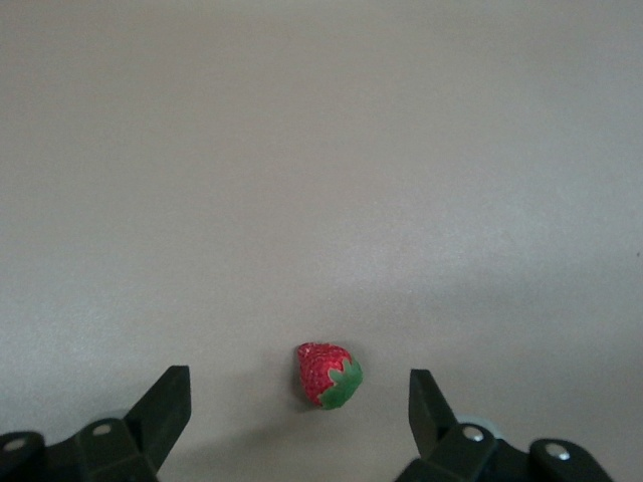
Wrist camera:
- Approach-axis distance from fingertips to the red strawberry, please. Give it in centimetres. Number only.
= 2.6
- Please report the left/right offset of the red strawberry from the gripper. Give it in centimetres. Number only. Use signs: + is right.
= 1.4
